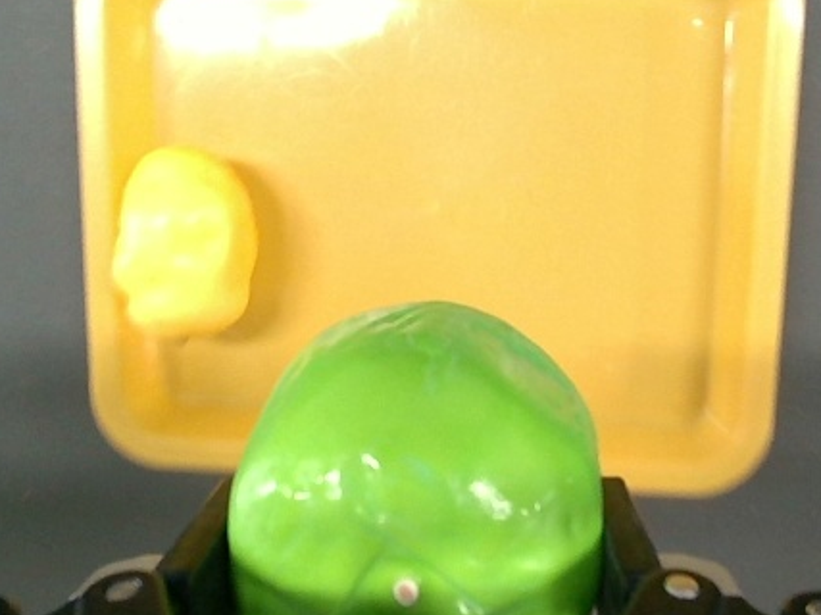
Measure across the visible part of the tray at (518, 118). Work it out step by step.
Physical size ≈ 32.6 cm
Opposite edges: (84, 197), (789, 208)
Apparent size = √((789 − 84)² + (208 − 197)²) = 705 px
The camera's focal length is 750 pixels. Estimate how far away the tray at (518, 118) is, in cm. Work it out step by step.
Distance from the camera = focal length × physical size / apparent size = 750 × 32.6 / 705 = 34.7 cm
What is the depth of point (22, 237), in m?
0.386
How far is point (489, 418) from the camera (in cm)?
13.1
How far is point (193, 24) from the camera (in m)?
0.367
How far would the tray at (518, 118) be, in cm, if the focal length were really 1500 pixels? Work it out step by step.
Distance from the camera = focal length × physical size / apparent size = 1500 × 32.6 / 705 = 69.4 cm
